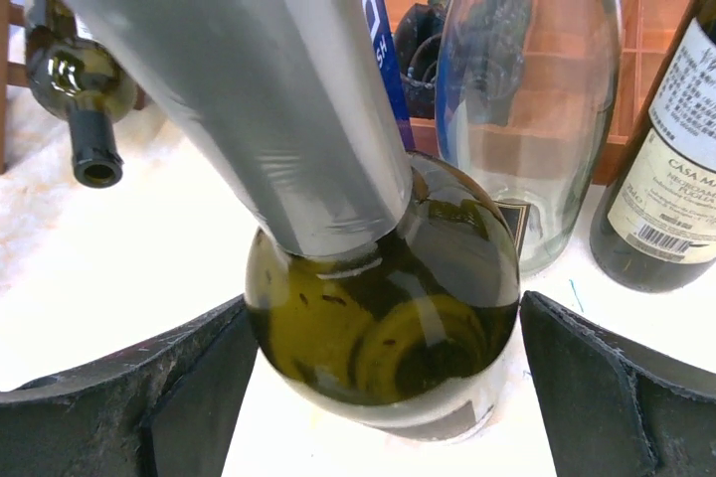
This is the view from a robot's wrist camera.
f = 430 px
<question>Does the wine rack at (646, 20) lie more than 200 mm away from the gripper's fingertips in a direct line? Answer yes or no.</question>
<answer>Yes</answer>
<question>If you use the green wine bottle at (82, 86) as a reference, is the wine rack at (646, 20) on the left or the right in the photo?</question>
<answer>Right</answer>
